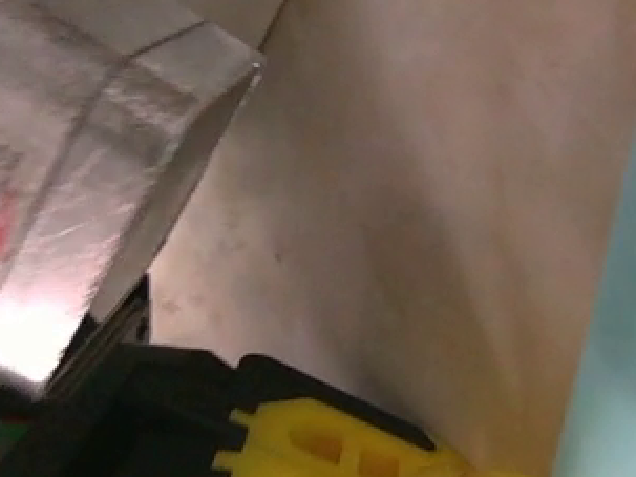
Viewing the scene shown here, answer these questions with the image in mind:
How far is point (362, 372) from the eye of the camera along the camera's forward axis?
0.177m

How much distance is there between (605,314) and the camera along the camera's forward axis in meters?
0.117

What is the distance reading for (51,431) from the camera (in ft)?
0.421

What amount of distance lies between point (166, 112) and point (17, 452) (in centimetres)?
6.1

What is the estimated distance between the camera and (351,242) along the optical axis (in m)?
0.170

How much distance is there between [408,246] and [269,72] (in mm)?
54

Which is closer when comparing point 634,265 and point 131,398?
point 634,265

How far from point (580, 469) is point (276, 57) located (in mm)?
104

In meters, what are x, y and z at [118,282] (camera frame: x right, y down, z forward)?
(-0.024, 0.005, 0.106)

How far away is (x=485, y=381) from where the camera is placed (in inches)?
5.70

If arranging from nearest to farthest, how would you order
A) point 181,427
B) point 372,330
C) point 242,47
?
point 242,47 < point 181,427 < point 372,330

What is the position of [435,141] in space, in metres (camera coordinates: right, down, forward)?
(0.020, -0.017, 0.142)

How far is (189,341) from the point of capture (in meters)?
0.248

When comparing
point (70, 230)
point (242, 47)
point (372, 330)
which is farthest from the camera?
point (372, 330)

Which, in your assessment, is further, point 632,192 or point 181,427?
point 181,427

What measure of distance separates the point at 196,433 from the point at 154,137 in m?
0.063

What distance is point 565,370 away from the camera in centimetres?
12.8

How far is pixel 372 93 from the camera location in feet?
0.505

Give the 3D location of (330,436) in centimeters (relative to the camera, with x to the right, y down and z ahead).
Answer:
(0.3, 3.4, 14.8)

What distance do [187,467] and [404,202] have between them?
5.8 centimetres

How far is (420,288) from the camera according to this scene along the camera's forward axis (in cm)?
15.4

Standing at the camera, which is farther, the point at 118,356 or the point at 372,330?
the point at 372,330
